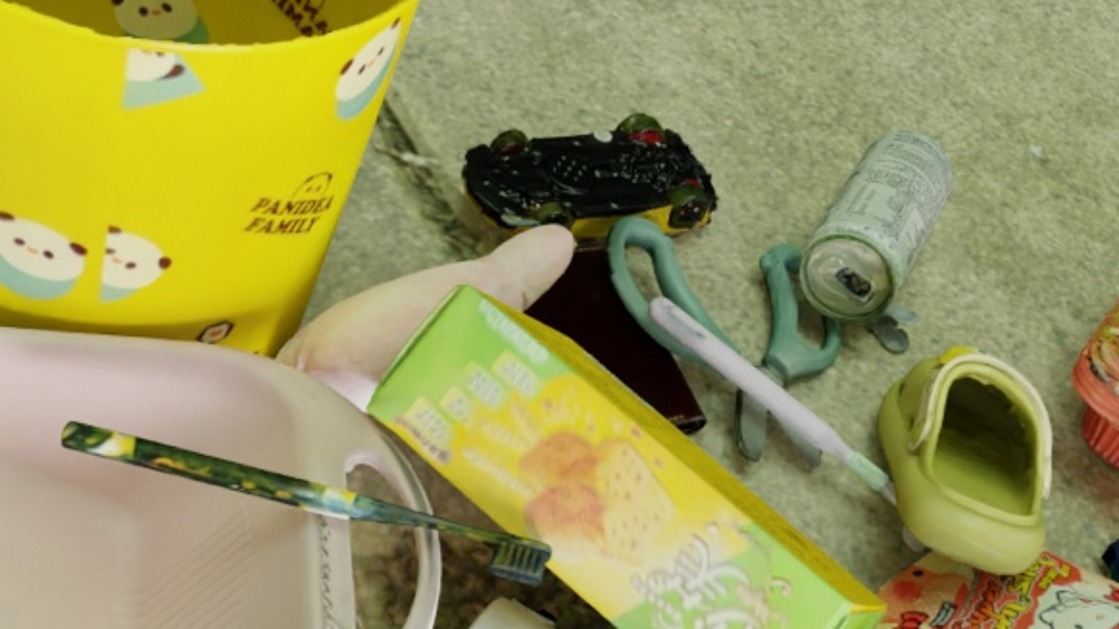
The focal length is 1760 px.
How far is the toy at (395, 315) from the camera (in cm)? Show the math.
Opposite edges: (313, 377), (564, 228)
True size ≈ 13.5 cm
Size in pixels = sqrt((564 - 313)^2 + (377 - 228)^2) = 292 px
Distance = focal length * true size / size in pixels = 1760 * 13.5 / 292 = 81.4 cm
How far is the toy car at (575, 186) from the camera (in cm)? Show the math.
Opposite edges: (468, 198), (705, 168)
True size ≈ 13.2 cm
Size in pixels = sqrt((705 - 468)^2 + (198 - 168)^2) = 239 px
Distance = focal length * true size / size in pixels = 1760 * 13.2 / 239 = 97.2 cm
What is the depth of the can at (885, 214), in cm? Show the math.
Opposite edges: (918, 133), (834, 319)
True size ≈ 11.7 cm
Size in pixels = sqrt((918 - 834)^2 + (319 - 133)^2) = 204 px
Distance = focal length * true size / size in pixels = 1760 * 11.7 / 204 = 100.9 cm
